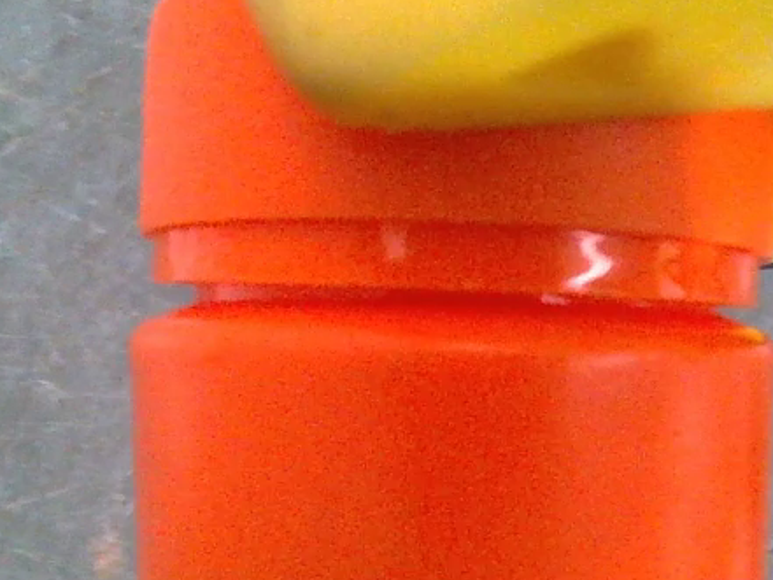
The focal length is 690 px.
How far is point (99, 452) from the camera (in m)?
0.281
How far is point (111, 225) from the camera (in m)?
0.335
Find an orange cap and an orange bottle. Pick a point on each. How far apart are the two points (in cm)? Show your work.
Orange cap: pixel (244, 158), depth ≈ 4.9 cm
Orange bottle: pixel (454, 412), depth ≈ 4.5 cm
Gap across the image ≈ 2.3 cm
Depth gap = 4.9 - 4.5 = 0.4 cm
Total distance = √(gap across the image² + depth gap²) = √(2.3² + 0.4²) = 2.3 cm
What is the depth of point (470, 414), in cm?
4.5
